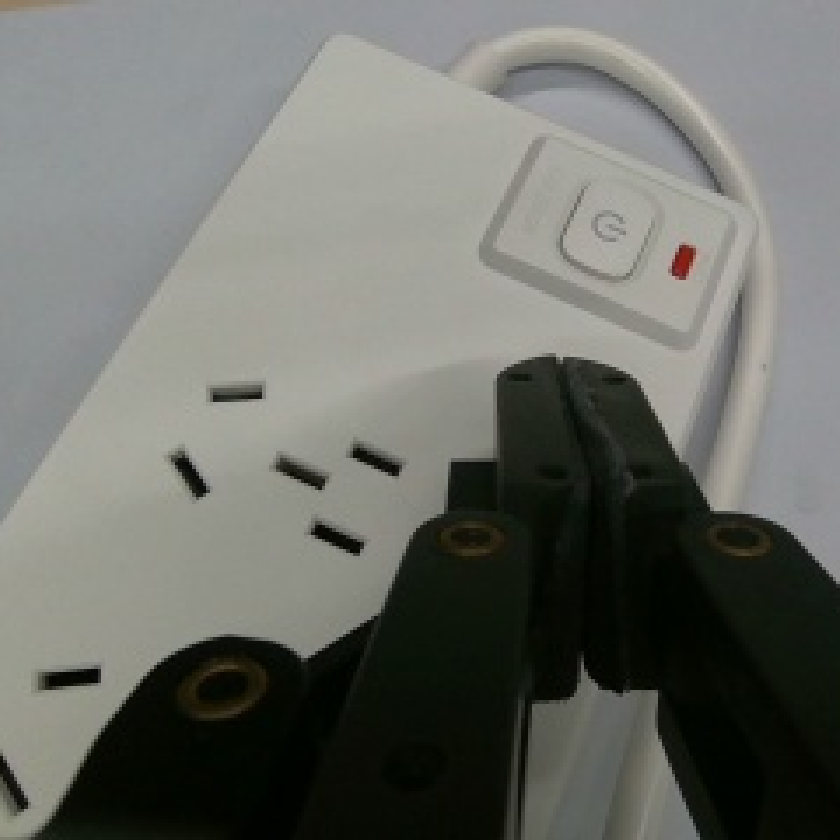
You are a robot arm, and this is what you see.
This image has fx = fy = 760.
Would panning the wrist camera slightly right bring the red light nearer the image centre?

yes

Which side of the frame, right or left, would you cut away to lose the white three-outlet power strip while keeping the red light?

left

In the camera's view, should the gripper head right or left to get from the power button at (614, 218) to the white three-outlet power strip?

left

